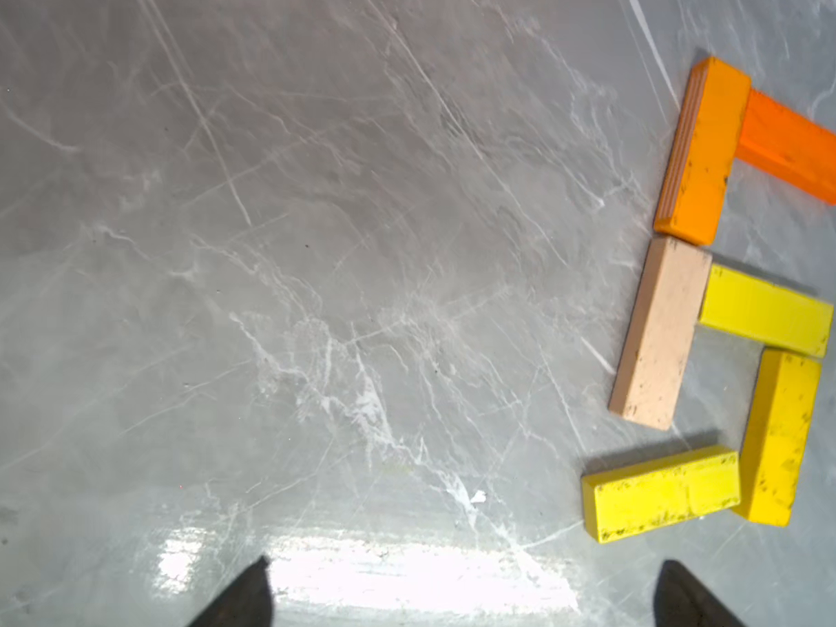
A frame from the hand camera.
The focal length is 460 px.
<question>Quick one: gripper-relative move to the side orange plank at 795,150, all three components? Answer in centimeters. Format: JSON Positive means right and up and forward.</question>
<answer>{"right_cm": 18.1, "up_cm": 5.4, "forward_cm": 20.5}</answer>
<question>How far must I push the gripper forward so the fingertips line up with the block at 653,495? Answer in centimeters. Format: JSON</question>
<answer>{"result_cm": 11.3}</answer>
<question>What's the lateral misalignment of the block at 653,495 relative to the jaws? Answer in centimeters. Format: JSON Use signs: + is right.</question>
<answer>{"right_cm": 9.6}</answer>
